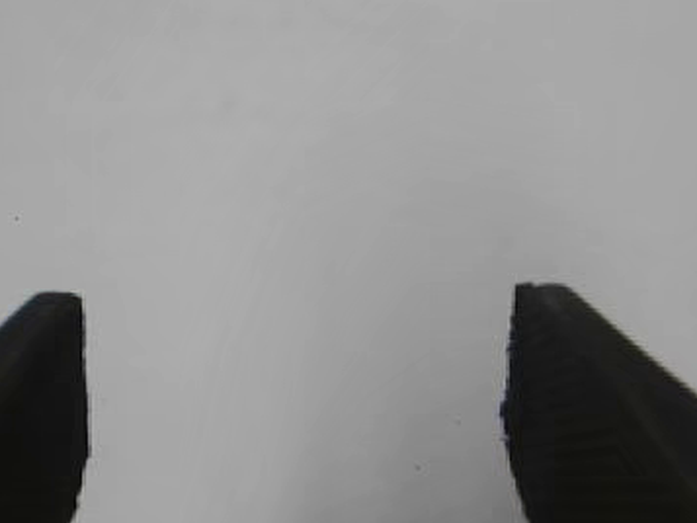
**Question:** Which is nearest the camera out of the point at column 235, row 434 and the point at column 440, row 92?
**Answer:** It's the point at column 235, row 434.

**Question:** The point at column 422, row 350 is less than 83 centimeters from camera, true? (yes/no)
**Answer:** yes

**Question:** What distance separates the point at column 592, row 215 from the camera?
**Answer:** It's roughly 38.6 centimeters from the lens.

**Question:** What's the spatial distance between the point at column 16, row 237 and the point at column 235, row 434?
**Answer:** Straight line: 12.8 centimeters.

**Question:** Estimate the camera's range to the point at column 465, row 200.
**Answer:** The point at column 465, row 200 sits about 39.2 centimeters away.

